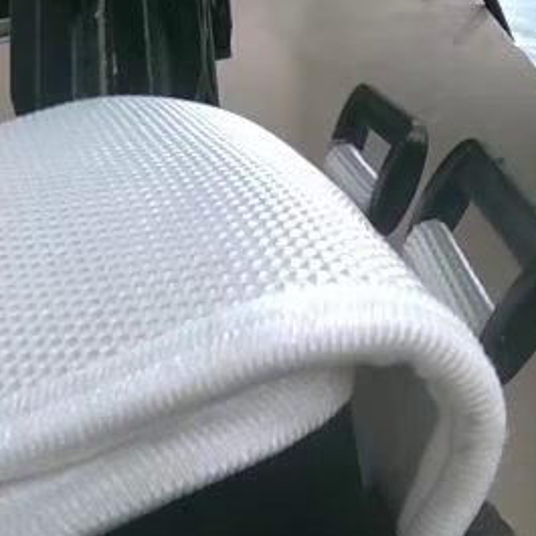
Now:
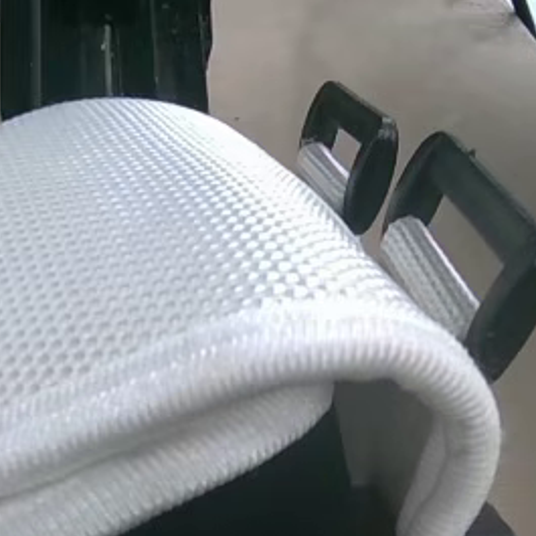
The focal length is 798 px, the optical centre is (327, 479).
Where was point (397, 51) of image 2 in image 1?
[379, 50]
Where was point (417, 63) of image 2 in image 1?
[400, 62]
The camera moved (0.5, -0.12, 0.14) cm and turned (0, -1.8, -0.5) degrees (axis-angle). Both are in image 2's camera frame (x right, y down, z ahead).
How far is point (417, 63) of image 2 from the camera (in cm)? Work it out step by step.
In image 1: (400, 62)
Lens distortion: small
Corrected for the turn = (400, 62) rotated by (0, 1.8, 0.5) degrees = (429, 61)
Parallax in x = 429 − 417 = 12 px
Pixels from centre = 429 − 327 = 102 px
Depth = (focal length × move right − pixels from centre × move ahead) / parallax = (798 × 0.5 − 102 × 0.14) / 12 = (399 − 14.28) / 12 = 384.72 / 12 = 32.1 cm
